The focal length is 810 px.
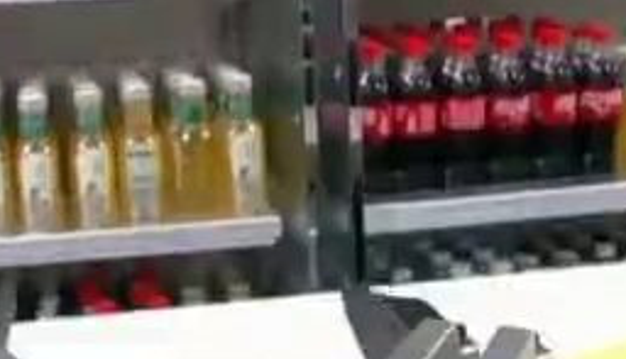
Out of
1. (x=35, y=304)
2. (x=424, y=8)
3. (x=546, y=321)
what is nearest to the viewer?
(x=546, y=321)

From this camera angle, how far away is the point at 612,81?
1317mm

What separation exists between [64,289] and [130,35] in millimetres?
441

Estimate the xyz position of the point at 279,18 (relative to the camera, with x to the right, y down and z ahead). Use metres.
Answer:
(-0.047, -0.221, 1.110)

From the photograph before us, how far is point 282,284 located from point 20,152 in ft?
1.39

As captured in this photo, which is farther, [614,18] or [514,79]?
[614,18]

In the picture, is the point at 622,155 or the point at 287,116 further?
the point at 622,155

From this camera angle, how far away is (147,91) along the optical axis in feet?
3.68

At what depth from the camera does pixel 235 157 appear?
1.16 meters

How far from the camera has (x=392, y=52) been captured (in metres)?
1.23

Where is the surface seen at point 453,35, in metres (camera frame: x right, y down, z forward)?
(0.206, -0.221, 1.280)

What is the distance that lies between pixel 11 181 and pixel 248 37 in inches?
16.64

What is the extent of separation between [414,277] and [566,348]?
83.1 cm

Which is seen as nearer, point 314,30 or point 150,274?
point 314,30

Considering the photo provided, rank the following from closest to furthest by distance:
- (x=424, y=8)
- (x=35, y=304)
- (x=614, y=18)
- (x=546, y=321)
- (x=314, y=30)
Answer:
(x=546, y=321), (x=314, y=30), (x=35, y=304), (x=424, y=8), (x=614, y=18)

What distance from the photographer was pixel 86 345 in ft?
1.80

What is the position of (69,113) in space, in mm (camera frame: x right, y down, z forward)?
(-346, -93, 1112)

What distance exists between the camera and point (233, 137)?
1.16 metres

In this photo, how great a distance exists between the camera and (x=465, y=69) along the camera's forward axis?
4.124 feet

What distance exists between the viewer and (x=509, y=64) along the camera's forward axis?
127.6 centimetres

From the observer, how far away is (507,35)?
1.27m

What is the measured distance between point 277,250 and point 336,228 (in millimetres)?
167

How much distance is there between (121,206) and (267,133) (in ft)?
0.78
